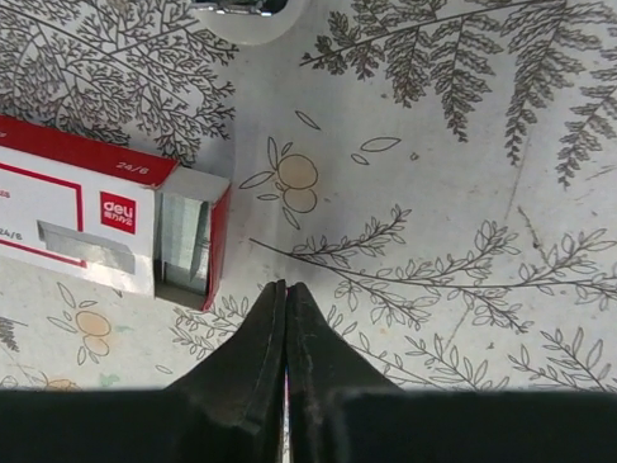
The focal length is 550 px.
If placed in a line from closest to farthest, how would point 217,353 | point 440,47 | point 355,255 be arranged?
point 217,353
point 440,47
point 355,255

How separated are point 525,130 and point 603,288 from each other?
0.047 m

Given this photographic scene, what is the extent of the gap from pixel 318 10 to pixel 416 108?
3.0 centimetres

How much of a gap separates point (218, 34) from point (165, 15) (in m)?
0.018

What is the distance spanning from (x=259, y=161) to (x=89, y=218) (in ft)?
0.152

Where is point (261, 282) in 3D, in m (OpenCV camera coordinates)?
(-0.014, 0.015, 0.158)

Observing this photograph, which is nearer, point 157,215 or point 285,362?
point 285,362

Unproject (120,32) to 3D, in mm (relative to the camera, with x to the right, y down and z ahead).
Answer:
(-45, -47, 128)

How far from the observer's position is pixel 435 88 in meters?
0.121

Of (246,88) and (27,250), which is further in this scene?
(27,250)

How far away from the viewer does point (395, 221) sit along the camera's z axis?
0.458 feet

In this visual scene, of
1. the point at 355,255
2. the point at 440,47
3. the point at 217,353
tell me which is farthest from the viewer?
the point at 355,255

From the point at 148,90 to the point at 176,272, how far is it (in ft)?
0.155

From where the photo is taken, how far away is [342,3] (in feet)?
0.379

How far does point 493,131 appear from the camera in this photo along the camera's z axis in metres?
0.123

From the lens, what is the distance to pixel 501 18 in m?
0.111

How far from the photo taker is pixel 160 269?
14.5 centimetres

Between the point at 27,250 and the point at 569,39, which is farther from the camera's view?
the point at 27,250

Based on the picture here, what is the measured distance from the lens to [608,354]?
0.147m

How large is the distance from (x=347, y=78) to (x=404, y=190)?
0.031 m

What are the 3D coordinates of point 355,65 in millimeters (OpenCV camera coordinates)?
(10, -37, 122)

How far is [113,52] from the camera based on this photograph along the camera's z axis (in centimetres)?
13.1

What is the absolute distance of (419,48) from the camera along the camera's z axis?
117 mm
